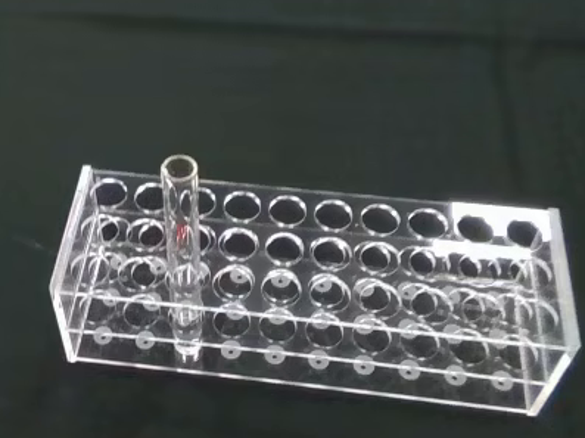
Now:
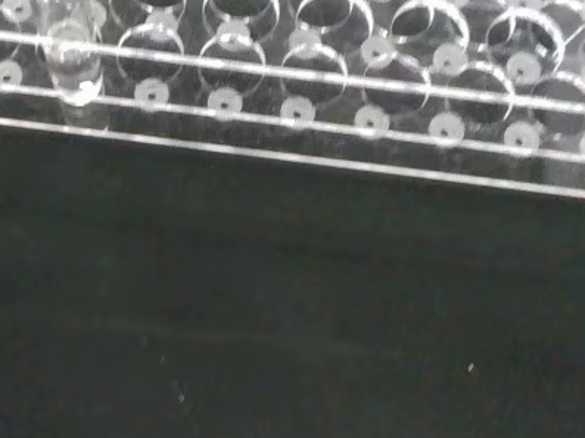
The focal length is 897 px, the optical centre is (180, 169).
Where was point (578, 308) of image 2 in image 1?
out of view
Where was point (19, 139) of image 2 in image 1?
[152, 378]
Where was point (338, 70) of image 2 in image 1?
[341, 334]
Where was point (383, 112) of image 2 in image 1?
[371, 359]
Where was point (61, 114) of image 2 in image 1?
[177, 360]
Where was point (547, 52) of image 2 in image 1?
[467, 324]
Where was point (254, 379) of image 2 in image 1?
out of view
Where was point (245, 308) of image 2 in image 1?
out of view
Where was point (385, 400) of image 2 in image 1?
out of view
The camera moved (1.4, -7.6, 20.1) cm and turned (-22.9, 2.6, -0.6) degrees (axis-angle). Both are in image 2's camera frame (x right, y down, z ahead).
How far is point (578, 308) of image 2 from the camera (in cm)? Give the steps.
In image 1: out of view, so can't triangulate
Depth by eye ≈ 28.1 cm
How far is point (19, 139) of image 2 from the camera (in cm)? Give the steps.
In image 1: (152, 378)
Lens distortion: small
Without the rotation = (152, 378) rotated by (22.9, -2.6, 0.6) degrees = (111, 14)
Shift in y = 14 − 139 = -125 px
Pixels from centre = 14 − 169 = -155 px
Depth = (focal length × move down − pixels from centre × move ahead) / shift = (897 × (-7.6) − (-155) × 20.1) / (-125) = (-6817.2 − (-3115.5)) / (-125) = -3701.7 / (-125) = 29.6 cm
